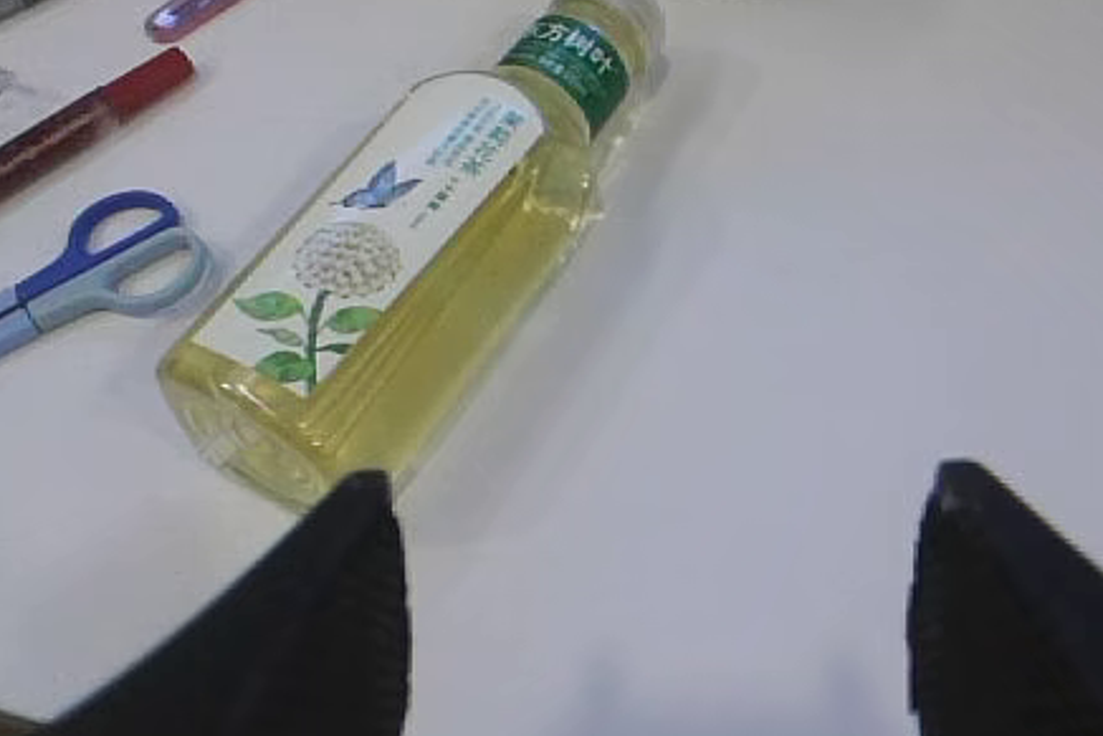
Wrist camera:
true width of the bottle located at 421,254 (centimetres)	7.1
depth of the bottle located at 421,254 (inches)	13.3
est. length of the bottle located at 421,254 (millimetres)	204
